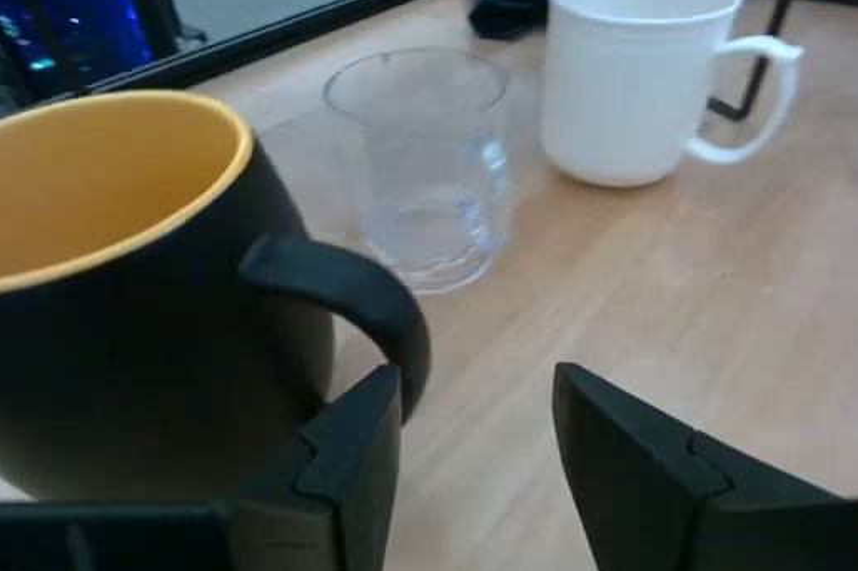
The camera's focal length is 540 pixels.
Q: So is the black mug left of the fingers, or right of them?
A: left
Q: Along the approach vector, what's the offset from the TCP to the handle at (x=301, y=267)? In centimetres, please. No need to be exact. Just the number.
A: 2
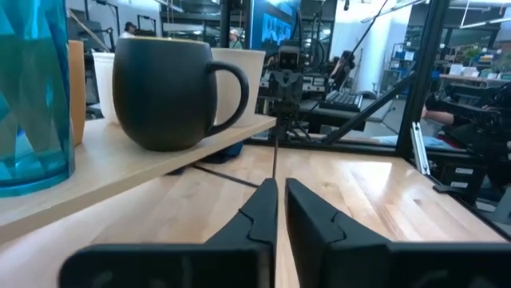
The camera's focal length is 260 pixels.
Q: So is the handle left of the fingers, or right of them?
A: left
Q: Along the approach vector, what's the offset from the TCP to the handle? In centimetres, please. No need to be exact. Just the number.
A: 17
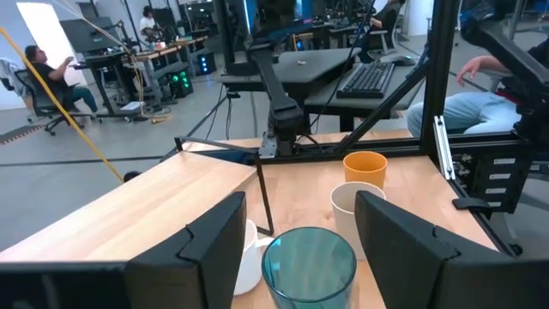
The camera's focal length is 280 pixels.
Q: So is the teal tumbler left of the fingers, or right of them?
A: right
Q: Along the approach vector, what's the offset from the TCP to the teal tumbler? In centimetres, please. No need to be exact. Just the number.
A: 15
